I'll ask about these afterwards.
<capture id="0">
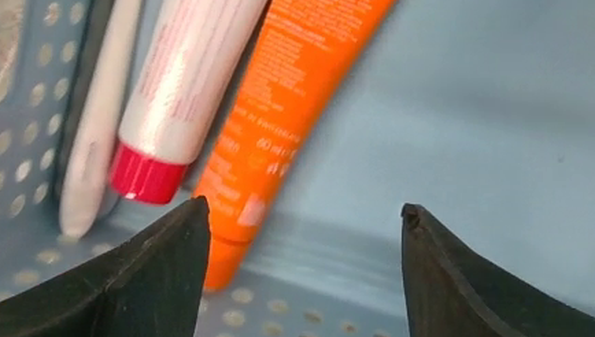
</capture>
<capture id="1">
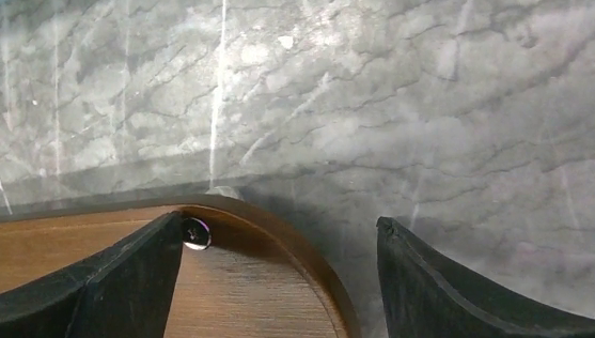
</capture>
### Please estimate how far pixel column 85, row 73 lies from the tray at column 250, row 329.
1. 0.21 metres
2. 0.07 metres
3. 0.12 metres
3

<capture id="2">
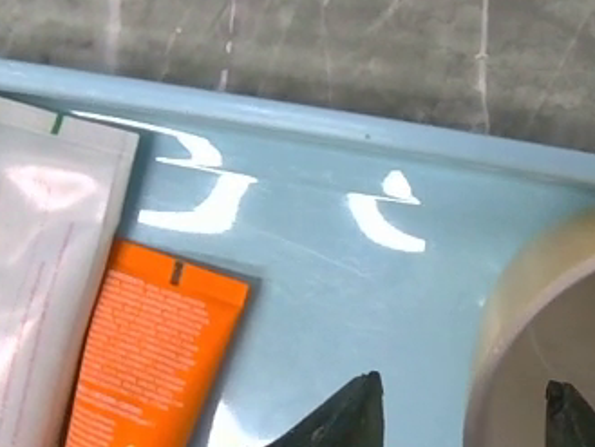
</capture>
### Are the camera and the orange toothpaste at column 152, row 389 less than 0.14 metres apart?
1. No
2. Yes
1

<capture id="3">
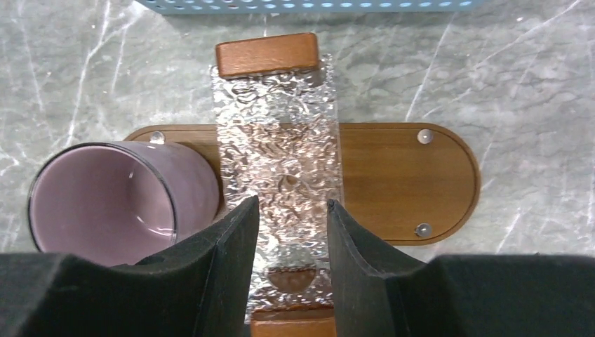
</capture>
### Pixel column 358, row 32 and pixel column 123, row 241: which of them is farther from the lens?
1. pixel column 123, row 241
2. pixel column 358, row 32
2

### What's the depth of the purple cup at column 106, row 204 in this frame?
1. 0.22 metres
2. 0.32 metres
1

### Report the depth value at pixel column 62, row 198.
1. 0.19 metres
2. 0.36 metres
1

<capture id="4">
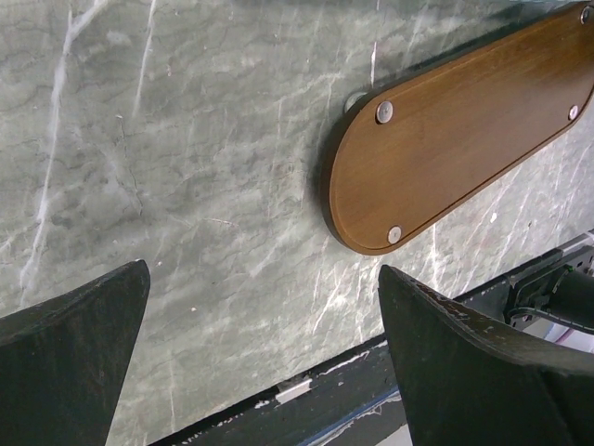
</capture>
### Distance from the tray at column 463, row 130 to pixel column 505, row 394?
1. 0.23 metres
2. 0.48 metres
1

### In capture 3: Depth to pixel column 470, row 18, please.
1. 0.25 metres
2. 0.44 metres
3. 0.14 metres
1

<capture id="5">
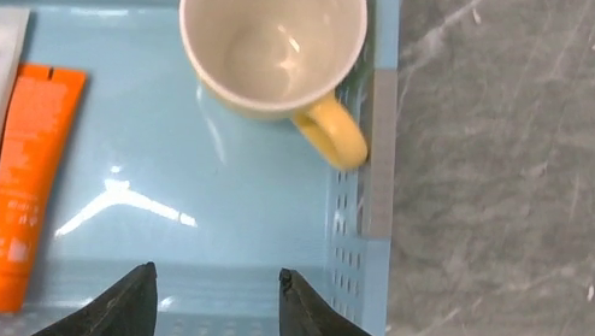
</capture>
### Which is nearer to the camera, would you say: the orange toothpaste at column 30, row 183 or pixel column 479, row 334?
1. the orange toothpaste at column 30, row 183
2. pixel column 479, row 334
1

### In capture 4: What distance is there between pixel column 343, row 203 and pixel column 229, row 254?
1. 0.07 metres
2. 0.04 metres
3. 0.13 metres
1

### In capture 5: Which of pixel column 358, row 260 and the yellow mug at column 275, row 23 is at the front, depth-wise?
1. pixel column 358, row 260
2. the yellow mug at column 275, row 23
1

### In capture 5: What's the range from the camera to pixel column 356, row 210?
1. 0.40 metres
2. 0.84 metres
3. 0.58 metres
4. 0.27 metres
4

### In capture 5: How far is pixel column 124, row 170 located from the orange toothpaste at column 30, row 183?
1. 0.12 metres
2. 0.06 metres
2

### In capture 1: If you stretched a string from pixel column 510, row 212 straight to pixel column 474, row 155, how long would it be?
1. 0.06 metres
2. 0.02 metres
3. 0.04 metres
2

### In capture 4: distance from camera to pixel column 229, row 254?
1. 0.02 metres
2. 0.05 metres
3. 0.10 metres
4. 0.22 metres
4

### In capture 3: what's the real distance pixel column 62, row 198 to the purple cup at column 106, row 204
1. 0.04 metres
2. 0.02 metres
1

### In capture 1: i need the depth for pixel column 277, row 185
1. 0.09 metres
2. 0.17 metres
2

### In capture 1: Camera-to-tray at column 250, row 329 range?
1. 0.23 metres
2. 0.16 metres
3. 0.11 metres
2

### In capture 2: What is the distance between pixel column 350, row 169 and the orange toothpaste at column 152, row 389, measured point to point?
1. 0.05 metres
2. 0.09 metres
2

